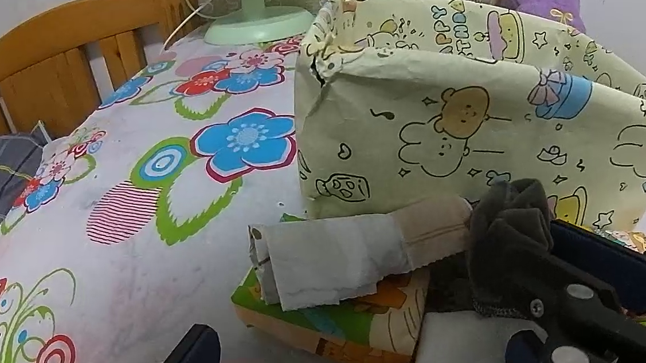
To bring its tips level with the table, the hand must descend 21 millimeters.
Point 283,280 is 45 millimeters above the table.
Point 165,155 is 0 millimeters above the table.
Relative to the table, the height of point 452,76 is 96 millimeters.
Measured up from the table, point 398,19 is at 80 millimeters.
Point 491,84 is 95 millimeters above the table.
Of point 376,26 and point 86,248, point 86,248 is lower.
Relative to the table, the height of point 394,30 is 72 millimeters.
